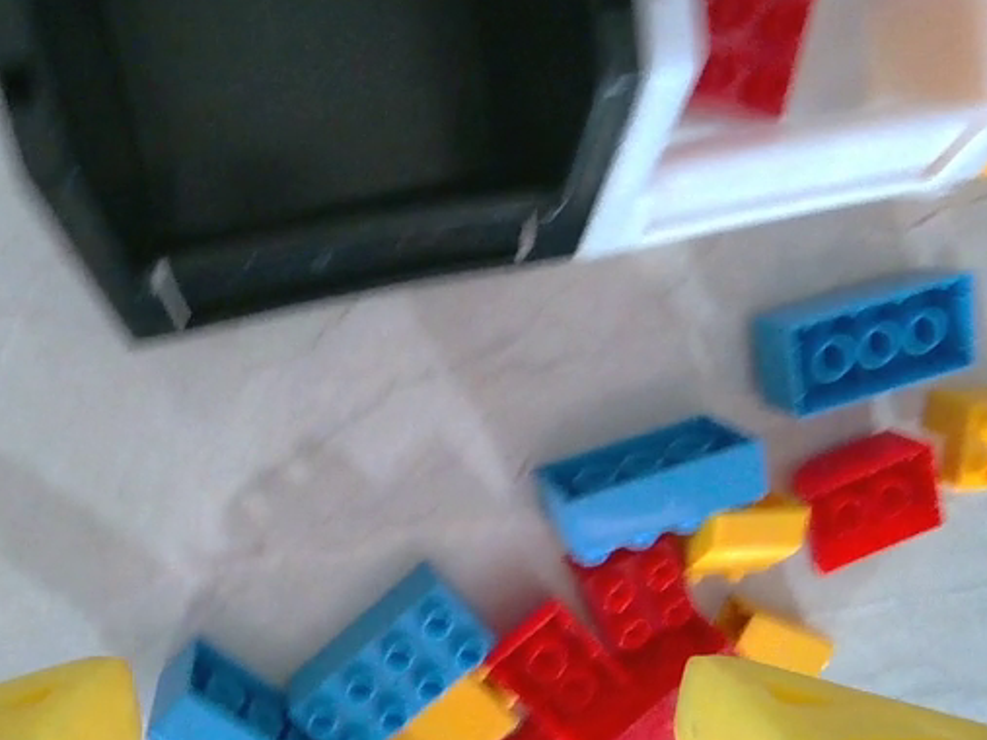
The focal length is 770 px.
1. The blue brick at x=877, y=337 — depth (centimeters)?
Around 24.2 cm
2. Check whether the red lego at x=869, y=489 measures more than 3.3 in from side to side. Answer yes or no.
No
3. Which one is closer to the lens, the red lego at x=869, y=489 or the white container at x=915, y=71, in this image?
The white container
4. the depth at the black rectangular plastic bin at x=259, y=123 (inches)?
Around 8.2 in
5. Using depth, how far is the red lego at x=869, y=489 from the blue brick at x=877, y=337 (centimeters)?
Around 5.1 cm
